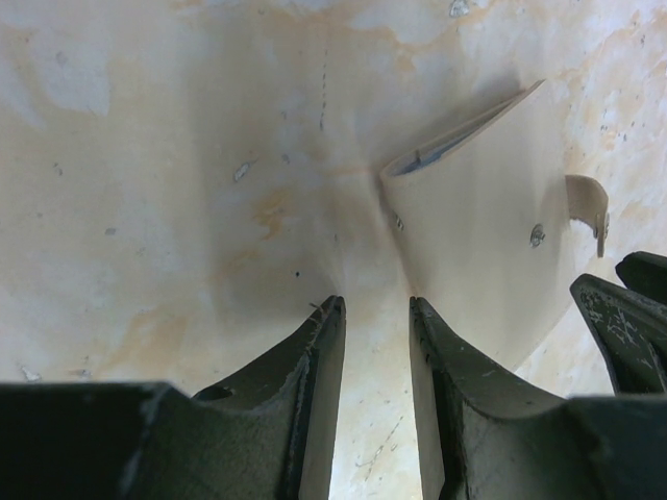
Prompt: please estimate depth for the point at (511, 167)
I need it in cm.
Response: Approximately 14.7 cm.

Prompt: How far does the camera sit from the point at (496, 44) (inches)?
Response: Approximately 5.9 in.

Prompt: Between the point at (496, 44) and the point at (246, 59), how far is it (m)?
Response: Approximately 0.089 m.

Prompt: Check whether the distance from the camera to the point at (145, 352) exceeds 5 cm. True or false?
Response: True.

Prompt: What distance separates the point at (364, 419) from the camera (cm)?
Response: Approximately 18.0 cm.

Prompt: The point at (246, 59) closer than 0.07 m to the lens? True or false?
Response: False.

